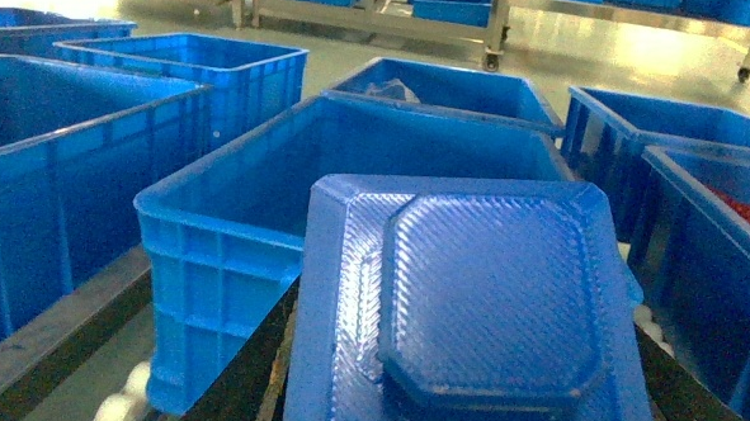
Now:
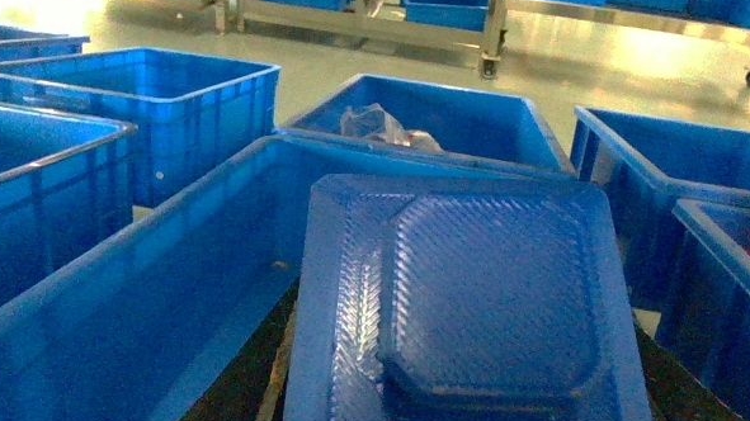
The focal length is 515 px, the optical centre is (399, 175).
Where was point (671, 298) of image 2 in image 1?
[639, 227]
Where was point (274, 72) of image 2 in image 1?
[303, 55]
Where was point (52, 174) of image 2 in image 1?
[157, 115]
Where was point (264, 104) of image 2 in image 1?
[294, 83]
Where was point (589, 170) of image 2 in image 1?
[580, 139]
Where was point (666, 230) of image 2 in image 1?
[638, 173]
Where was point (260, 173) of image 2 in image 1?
[311, 122]
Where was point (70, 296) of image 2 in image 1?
[211, 173]
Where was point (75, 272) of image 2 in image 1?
[213, 159]
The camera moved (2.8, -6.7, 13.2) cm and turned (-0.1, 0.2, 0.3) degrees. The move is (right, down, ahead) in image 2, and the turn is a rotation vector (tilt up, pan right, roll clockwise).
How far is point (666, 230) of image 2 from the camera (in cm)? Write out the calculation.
Same point in image 1: (638, 173)
Lens distortion: small
Without the rotation = (638, 173) rotated by (0.1, -0.2, -0.3) degrees = (636, 171)
Parallax in y = 171 - 230 = -59 px
Pixels from centre = 171 - 175 = -4 px
Depth = (focal length * move down - pixels from centre * move ahead) / parallax = (515 * (-6.7) - (-4) * 13.2) / (-59) = (-3450.5 - (-52.8)) / (-59) = -3397.7 / (-59) = 57.6 cm
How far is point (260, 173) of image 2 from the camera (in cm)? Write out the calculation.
Same point in image 1: (311, 122)
Lens distortion: small
Without the rotation = (311, 122) rotated by (0.1, -0.2, -0.3) degrees = (309, 122)
Parallax in y = 122 - 173 = -51 px
Pixels from centre = 122 - 175 = -53 px
Depth = (focal length * move down - pixels from centre * move ahead) / parallax = (515 * (-6.7) - (-53) * 13.2) / (-51) = (-3450.5 - (-699.6)) / (-51) = -2750.9 / (-51) = 53.9 cm
